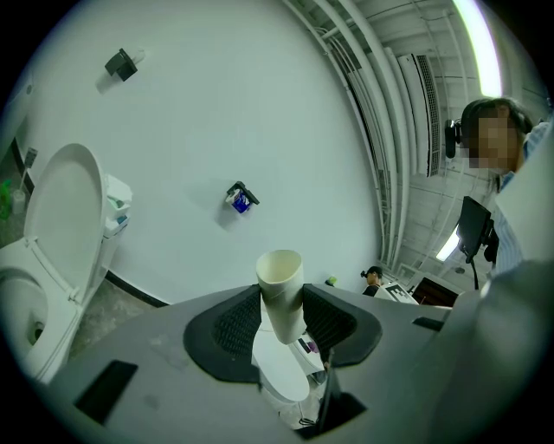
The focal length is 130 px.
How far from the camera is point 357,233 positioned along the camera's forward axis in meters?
1.824

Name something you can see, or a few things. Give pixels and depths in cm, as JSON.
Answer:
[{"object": "tube", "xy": [280, 270], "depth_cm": 10.8}]

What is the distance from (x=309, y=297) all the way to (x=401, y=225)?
8.741 ft

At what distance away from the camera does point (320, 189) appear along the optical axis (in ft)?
3.721

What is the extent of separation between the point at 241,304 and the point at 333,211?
139.7 cm

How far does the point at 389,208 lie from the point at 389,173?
2.190ft

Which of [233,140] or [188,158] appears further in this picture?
[233,140]

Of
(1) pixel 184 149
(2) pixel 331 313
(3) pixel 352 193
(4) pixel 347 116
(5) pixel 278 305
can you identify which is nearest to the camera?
(2) pixel 331 313

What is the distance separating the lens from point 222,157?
66.9cm

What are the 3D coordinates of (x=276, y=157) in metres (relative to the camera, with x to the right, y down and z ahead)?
(-0.022, -0.433, 0.831)

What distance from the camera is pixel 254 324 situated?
0.306 feet

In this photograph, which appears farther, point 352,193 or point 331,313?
point 352,193

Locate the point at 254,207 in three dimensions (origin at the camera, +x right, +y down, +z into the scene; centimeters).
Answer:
(-16.7, -9.3, 86.8)

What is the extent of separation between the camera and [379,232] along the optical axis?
2.463 m

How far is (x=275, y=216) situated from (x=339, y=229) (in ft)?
3.057

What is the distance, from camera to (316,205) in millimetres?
1166

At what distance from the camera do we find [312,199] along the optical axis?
3.648ft

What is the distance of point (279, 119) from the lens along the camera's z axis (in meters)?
0.748
